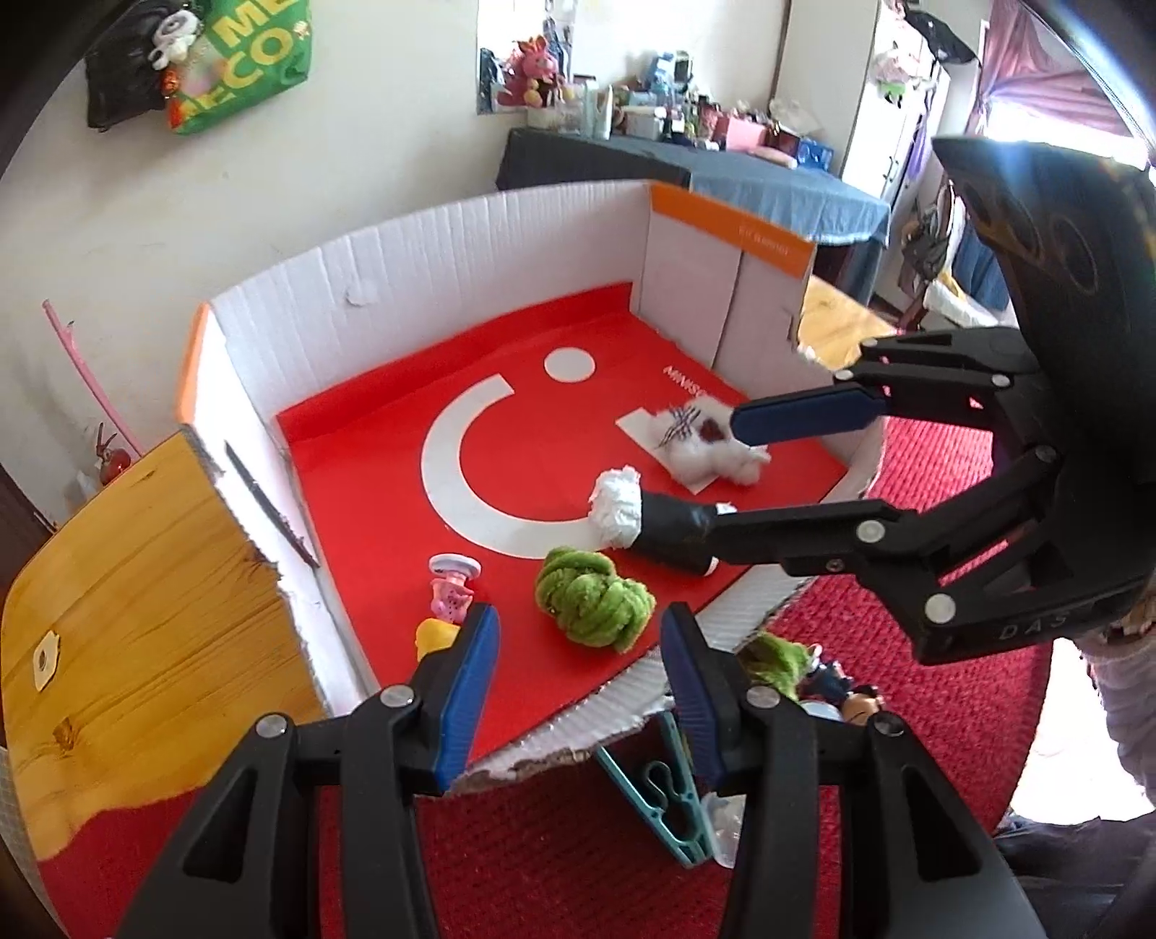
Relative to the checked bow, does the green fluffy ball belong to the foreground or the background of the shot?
the foreground
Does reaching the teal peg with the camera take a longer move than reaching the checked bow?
no
